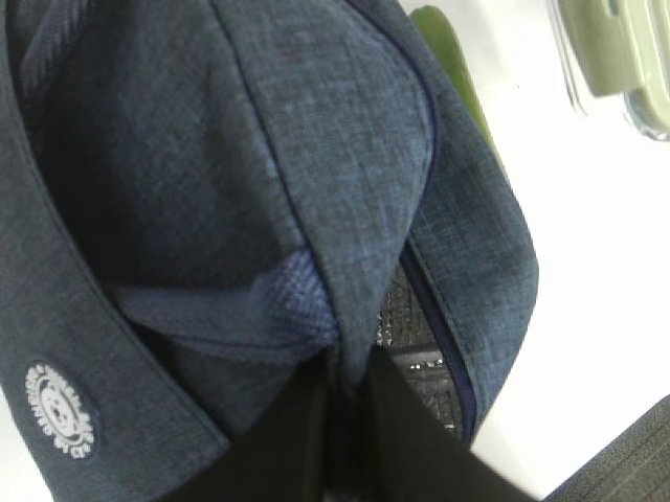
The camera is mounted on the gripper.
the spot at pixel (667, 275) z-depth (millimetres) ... 390
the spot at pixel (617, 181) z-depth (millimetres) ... 399
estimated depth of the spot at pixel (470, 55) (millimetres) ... 387
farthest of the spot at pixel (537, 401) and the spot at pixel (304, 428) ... spot at pixel (537, 401)
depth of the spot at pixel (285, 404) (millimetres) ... 89
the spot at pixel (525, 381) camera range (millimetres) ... 332
